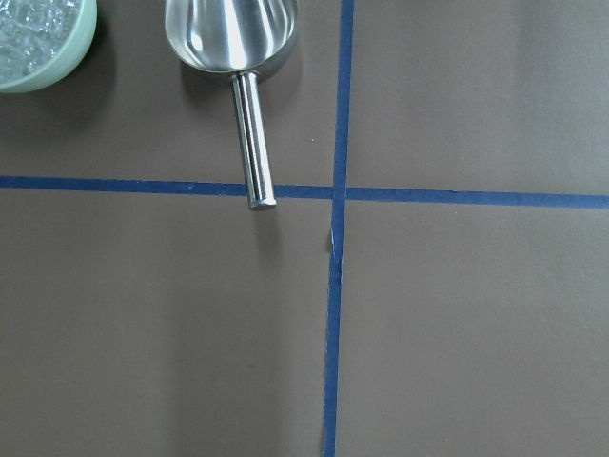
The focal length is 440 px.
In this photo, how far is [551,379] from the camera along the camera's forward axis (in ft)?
1.100

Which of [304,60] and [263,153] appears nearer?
[263,153]

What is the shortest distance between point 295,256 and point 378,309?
0.252 feet

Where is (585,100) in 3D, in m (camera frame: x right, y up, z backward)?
(0.217, 0.098, -0.340)

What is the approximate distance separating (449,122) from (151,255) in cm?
25.9

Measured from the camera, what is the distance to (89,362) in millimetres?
354

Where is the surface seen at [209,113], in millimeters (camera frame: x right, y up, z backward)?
(-77, 91, -354)

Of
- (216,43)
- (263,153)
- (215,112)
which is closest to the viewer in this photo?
(263,153)

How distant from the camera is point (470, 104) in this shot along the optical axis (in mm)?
344

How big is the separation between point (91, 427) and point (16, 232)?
169mm

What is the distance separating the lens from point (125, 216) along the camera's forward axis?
0.355 m

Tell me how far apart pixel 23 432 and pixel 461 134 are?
16.70 inches

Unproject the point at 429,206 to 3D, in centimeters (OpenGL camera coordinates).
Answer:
(9.7, 1.6, -34.3)

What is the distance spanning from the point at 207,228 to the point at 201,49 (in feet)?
0.449

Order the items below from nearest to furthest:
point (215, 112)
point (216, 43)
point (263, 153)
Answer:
point (263, 153) → point (216, 43) → point (215, 112)

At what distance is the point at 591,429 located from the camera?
0.333 metres

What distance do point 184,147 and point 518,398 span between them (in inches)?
12.84

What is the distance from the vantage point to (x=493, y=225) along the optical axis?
341 mm

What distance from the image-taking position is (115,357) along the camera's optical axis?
353 millimetres

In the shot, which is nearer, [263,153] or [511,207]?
[263,153]

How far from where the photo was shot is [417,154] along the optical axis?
0.345 meters

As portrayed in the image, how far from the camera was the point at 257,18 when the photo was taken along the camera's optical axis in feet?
1.096
